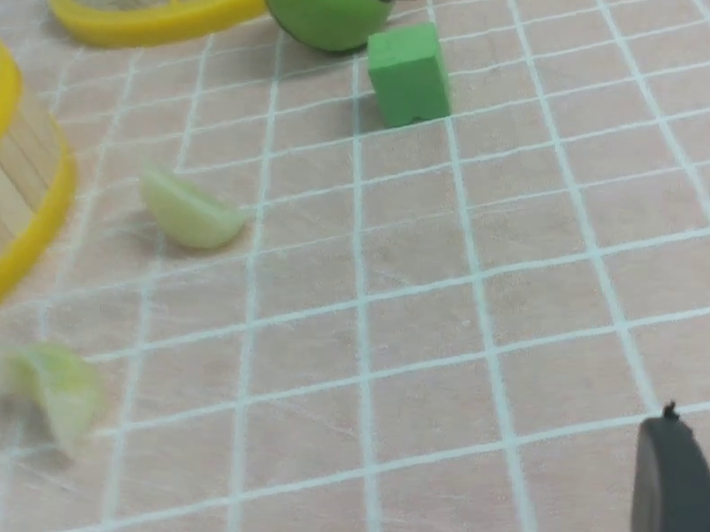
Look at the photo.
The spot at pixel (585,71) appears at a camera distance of 408 mm.
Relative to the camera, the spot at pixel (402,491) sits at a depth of 268 mm.
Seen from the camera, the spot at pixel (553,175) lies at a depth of 357 mm.
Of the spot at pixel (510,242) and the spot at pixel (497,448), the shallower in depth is the spot at pixel (497,448).
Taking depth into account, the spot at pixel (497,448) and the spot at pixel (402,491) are 35 mm apart.
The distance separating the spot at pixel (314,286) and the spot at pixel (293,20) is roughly 184 mm.
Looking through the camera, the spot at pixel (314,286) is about 351 mm away.
